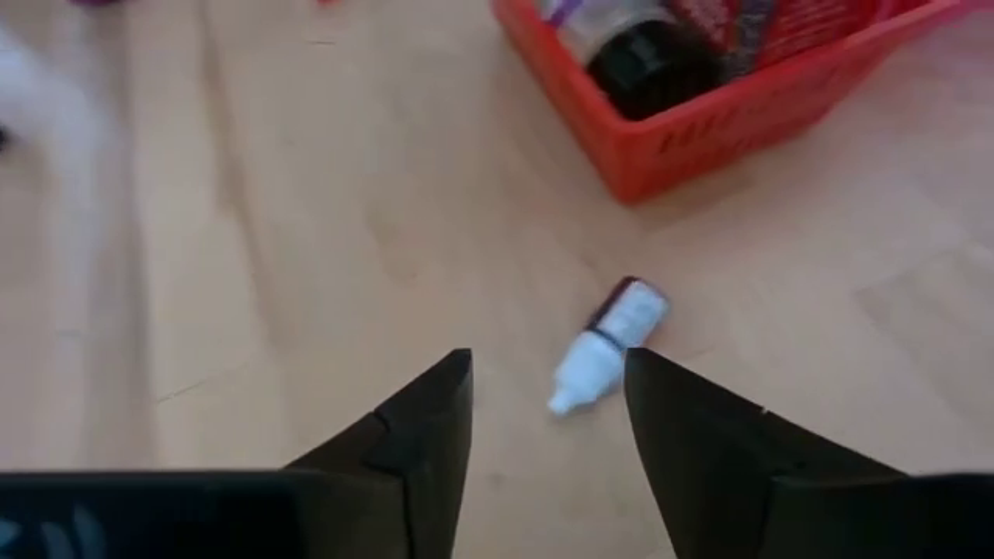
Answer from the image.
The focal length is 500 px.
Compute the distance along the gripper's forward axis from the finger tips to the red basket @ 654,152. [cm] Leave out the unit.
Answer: 6.2
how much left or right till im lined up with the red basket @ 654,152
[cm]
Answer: 3.7 to the right
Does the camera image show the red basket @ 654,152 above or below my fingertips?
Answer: above
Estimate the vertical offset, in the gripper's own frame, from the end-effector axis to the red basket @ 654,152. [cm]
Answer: 3.9 up
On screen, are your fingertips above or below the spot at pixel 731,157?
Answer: below
